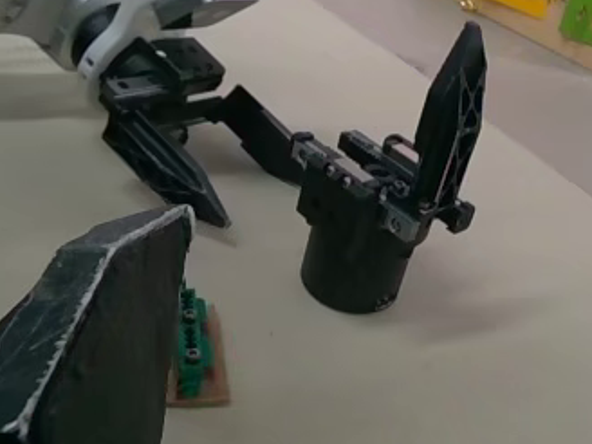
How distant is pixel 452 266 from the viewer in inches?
14.10

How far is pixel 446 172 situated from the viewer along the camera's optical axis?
0.911 feet

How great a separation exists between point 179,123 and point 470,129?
17.1 cm

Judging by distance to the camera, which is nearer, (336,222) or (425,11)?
(336,222)

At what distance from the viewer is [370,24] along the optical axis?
0.69m

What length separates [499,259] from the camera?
372 millimetres

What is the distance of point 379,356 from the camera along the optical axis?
0.969 ft

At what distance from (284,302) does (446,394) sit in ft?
0.26

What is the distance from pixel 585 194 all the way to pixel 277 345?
10.70 inches

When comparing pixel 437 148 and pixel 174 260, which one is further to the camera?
pixel 437 148

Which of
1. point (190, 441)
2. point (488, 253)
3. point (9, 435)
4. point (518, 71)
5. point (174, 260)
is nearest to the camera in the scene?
point (9, 435)

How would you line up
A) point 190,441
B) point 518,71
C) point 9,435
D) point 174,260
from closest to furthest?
point 9,435, point 174,260, point 190,441, point 518,71

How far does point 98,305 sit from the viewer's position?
74 mm

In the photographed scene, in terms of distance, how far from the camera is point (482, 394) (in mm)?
286

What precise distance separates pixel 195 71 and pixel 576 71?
0.48 meters

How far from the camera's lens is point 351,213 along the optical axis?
0.942 ft

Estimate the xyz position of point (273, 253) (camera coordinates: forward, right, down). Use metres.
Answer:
(0.341, -0.009, 0.015)

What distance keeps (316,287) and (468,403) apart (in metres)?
0.08

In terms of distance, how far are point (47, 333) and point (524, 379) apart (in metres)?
0.26

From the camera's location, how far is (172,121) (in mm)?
378

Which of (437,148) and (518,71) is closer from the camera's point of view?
(437,148)

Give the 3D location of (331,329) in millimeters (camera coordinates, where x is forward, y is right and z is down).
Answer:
(305, 16, 45)

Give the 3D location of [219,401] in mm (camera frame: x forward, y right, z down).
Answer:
(260, -26, 62)
